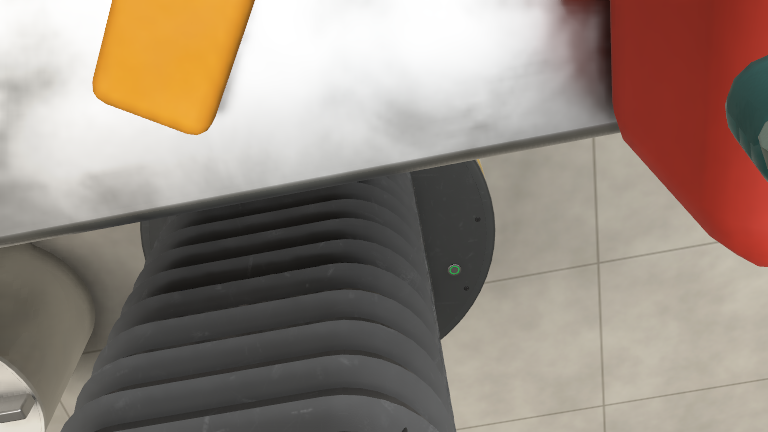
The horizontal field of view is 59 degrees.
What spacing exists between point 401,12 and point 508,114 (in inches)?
2.62

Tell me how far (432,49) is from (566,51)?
5.8cm

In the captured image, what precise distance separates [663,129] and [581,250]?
1182mm

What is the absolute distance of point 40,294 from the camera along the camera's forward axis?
1.230 meters

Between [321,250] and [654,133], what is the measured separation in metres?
0.426

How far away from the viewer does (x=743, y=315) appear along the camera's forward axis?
146.5cm

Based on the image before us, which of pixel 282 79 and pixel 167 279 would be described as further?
pixel 167 279

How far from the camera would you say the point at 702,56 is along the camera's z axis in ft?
0.627

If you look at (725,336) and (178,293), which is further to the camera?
(725,336)

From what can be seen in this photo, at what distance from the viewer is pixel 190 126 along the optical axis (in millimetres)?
280

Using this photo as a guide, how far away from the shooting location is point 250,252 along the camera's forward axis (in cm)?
66.6

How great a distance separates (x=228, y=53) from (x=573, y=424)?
1534 mm

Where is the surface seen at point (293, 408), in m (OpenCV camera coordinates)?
(-0.061, 0.129, 0.455)

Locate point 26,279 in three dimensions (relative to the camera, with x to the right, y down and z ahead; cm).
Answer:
(-64.7, 11.5, 123.1)

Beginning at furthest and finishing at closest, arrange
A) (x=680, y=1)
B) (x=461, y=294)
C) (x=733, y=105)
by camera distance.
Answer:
(x=461, y=294) > (x=680, y=1) > (x=733, y=105)

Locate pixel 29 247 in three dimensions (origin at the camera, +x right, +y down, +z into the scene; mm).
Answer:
(-678, 60, 1301)

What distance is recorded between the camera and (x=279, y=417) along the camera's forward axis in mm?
453

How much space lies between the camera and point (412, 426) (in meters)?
0.461

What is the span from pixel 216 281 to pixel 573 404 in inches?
46.28

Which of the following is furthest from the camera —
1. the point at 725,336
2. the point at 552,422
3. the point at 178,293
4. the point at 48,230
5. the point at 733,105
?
the point at 552,422

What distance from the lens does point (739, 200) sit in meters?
0.195

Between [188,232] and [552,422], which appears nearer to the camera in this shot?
[188,232]

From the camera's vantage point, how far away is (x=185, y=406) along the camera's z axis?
1.601ft
